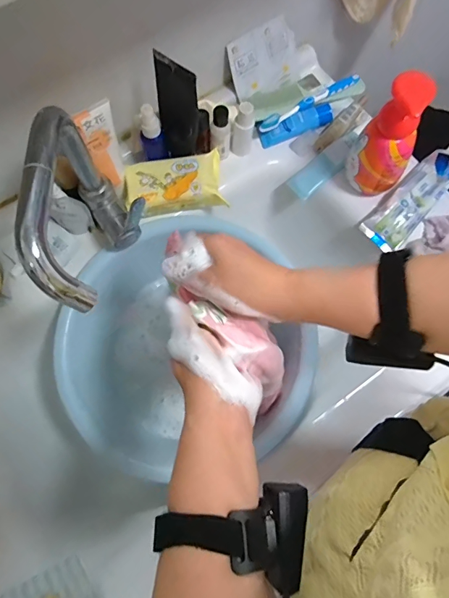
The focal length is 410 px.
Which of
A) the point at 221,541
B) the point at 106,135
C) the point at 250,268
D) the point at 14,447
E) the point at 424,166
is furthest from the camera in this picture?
the point at 424,166

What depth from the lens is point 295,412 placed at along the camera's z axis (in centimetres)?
45.4

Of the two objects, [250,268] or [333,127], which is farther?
[333,127]

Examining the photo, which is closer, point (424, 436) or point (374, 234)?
point (424, 436)

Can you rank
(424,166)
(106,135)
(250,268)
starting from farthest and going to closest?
(424,166)
(106,135)
(250,268)

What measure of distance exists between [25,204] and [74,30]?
35.8cm

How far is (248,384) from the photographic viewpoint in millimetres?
323

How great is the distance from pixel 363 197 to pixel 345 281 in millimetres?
315

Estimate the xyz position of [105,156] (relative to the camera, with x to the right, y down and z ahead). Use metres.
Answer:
(-0.137, -0.164, 0.472)

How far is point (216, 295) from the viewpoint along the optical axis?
0.339 m

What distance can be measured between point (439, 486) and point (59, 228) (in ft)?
1.594

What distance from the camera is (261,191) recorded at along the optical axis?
2.007ft

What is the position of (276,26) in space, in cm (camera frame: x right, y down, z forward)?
(7.1, -37.2, 55.8)

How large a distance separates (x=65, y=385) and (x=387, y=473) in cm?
36.2

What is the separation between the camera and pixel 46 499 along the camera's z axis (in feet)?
1.559

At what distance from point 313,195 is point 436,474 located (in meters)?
0.402

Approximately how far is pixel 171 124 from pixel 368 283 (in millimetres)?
334

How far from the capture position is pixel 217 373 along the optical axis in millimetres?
312

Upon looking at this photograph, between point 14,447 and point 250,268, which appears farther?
point 14,447

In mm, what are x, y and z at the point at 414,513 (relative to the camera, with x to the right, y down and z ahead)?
(113, 127, 243)

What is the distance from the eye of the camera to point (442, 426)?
1.145 ft

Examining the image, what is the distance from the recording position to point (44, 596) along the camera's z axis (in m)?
0.394

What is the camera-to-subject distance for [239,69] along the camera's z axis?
566 millimetres
